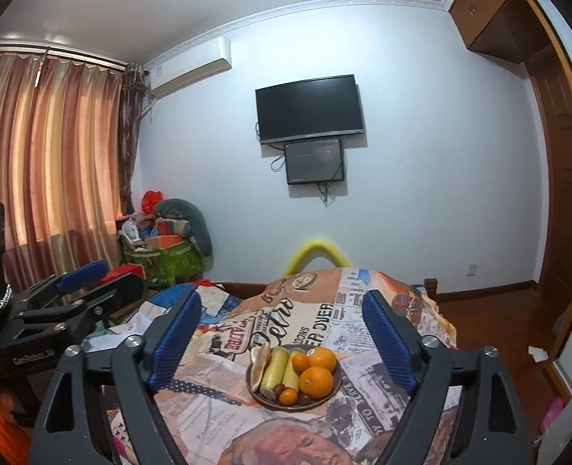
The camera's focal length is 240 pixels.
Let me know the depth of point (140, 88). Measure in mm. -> 1740
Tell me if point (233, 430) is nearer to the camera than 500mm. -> Yes.
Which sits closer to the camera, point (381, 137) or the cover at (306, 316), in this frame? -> cover at (306, 316)
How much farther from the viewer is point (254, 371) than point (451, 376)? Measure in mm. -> 343
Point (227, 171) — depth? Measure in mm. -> 1778
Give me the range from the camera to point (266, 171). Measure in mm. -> 1700
